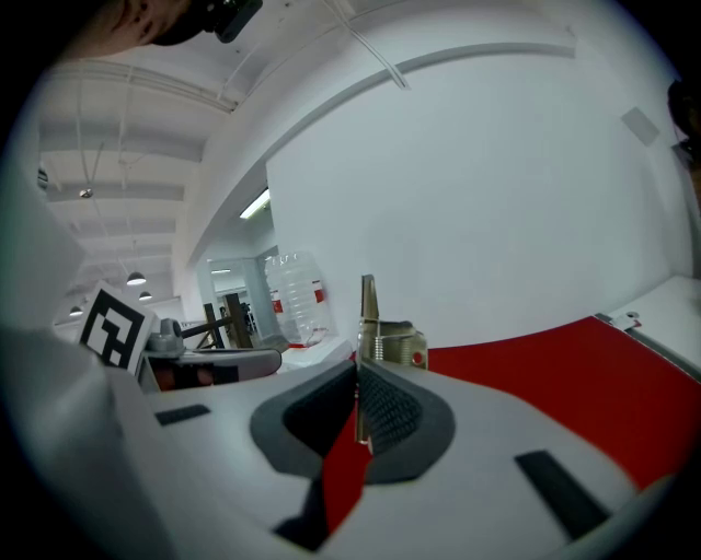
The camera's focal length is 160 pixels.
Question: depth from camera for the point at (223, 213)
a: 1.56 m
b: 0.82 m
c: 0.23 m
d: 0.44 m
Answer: a

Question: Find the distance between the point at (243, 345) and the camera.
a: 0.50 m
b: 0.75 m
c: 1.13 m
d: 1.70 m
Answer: d

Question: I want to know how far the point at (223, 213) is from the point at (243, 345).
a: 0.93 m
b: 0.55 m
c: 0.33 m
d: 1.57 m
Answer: d

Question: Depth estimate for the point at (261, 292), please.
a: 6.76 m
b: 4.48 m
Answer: b

